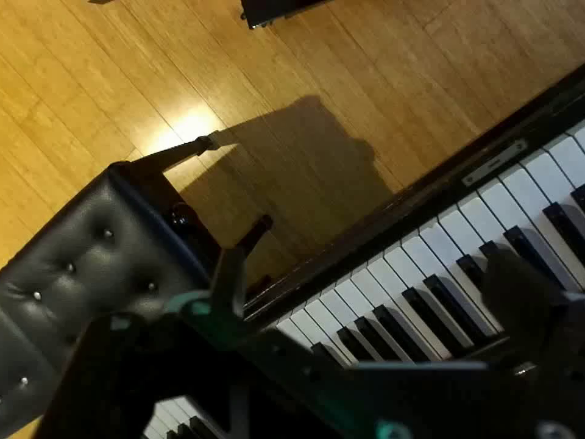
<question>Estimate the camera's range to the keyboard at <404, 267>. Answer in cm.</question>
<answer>roughly 49.6 centimeters</answer>
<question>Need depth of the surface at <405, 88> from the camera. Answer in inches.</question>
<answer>roughly 47.5 inches</answer>
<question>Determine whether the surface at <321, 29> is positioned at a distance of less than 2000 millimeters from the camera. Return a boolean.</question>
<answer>true</answer>
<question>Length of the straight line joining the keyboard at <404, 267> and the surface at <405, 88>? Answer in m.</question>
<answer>roughly 0.836 meters</answer>
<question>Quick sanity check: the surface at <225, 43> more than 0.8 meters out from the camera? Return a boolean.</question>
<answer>true</answer>
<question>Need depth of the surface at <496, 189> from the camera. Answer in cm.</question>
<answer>roughly 44.8 centimeters</answer>
